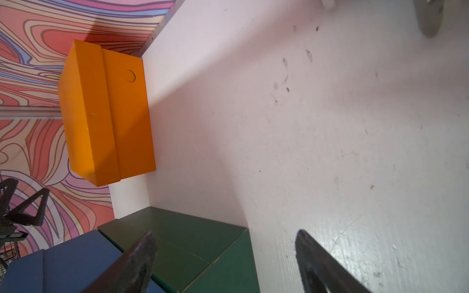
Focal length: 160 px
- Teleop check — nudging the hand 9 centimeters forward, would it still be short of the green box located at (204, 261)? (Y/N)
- N
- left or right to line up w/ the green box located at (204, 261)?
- Should be left.
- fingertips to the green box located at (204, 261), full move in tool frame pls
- Move 2.7 centimeters to the left, 9.8 centimeters down and 4.5 centimeters forward.
